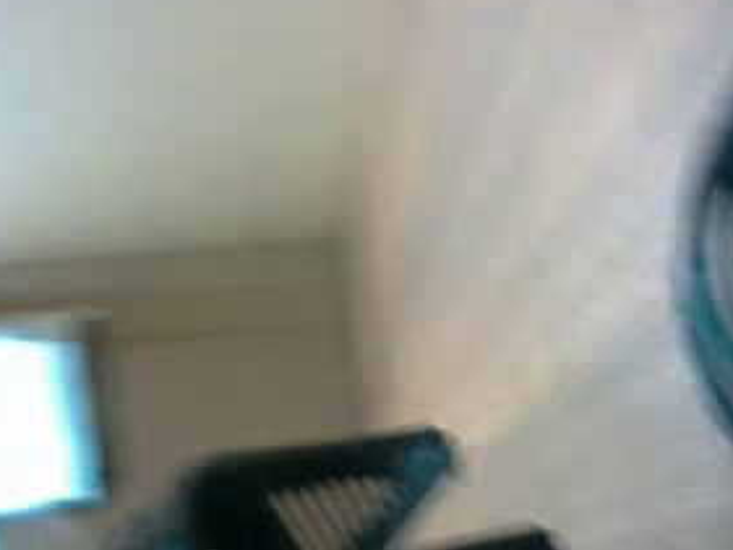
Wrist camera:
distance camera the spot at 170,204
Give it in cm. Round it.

96

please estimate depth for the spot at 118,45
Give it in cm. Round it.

71

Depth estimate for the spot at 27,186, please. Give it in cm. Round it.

89

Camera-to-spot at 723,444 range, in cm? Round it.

24

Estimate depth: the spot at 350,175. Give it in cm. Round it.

88

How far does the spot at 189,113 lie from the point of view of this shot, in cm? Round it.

81

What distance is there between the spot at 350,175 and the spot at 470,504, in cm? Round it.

44

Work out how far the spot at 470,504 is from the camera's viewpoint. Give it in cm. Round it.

52

